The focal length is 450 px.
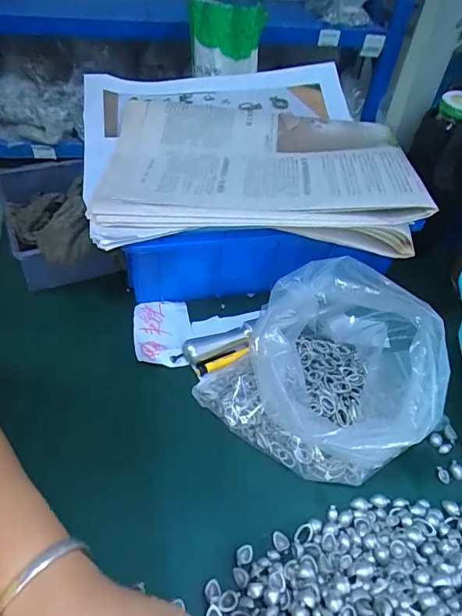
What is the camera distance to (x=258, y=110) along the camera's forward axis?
1.582 feet

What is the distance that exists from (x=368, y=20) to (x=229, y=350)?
5.273 ft

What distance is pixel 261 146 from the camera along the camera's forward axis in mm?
439

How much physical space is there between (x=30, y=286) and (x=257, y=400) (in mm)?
245

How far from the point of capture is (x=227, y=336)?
0.398 m

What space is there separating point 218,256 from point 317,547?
9.51 inches

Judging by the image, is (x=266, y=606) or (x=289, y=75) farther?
(x=289, y=75)

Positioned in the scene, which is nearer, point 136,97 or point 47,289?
point 47,289

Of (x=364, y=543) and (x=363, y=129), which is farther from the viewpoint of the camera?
(x=363, y=129)

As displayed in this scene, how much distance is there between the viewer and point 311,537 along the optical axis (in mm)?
300

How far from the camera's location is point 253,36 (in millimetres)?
1262

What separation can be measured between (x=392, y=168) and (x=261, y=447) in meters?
0.266

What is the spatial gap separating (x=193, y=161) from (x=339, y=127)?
163 mm

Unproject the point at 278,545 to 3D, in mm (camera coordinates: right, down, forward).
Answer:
(31, 158, 297)

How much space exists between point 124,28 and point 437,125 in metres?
2.092

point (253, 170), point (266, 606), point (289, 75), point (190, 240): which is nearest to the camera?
point (266, 606)

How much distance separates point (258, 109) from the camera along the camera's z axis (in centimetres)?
48.5

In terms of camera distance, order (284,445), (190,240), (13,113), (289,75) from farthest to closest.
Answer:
1. (13,113)
2. (289,75)
3. (190,240)
4. (284,445)

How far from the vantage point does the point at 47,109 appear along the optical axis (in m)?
2.116

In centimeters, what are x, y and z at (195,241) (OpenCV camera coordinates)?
(-3.0, -5.7, 37.9)

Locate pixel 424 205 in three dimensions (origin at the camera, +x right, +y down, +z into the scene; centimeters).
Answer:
(15.2, -8.1, 35.0)

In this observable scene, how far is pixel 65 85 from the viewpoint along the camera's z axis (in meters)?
2.073

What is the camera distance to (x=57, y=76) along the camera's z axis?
2130 mm
